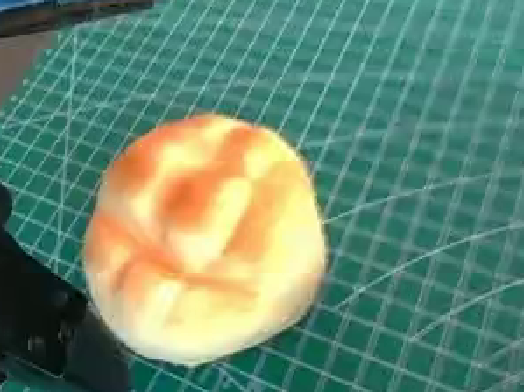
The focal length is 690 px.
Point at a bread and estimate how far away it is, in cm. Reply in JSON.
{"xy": [205, 254], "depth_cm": 19.0}
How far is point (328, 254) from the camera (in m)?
0.228
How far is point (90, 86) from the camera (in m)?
0.304
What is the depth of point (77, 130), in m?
0.289
